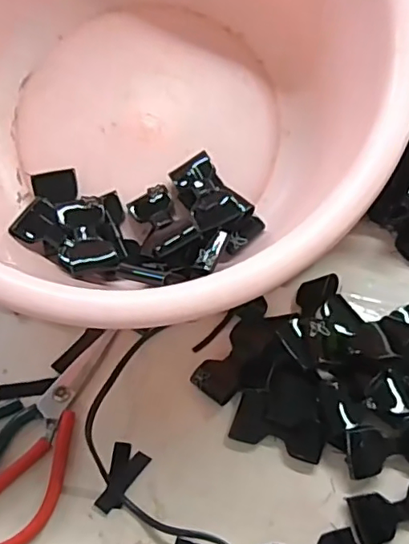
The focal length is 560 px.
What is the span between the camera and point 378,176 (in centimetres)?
32.7

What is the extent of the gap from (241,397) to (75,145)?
0.787 feet

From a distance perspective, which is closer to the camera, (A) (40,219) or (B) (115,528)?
(B) (115,528)

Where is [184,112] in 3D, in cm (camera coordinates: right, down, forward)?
(-1.6, -12.3, 47.4)

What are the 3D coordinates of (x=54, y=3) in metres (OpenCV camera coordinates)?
(-0.118, -0.205, 0.481)

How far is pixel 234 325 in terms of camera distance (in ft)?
1.383

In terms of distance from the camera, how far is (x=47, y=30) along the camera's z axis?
485 mm

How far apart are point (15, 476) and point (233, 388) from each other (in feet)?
0.547

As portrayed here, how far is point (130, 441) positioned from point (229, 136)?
9.92 inches

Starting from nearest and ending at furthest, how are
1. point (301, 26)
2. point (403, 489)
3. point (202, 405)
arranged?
point (403, 489)
point (202, 405)
point (301, 26)

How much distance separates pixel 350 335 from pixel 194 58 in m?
0.260

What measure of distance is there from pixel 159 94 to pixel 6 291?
23.7 cm

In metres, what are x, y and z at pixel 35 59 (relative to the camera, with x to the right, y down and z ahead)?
(-0.136, -0.166, 0.488)

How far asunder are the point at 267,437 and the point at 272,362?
0.174 ft

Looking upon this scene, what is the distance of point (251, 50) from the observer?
48.7cm

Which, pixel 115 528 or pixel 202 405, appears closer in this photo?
pixel 115 528

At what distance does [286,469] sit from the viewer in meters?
0.371

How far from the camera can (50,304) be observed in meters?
0.315

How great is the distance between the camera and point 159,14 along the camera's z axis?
1.658 feet

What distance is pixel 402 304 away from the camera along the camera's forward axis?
1.401ft

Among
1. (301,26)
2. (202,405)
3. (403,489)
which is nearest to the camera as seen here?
(403,489)

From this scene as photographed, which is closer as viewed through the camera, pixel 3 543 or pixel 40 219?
pixel 3 543

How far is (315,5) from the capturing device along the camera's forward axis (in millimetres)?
435
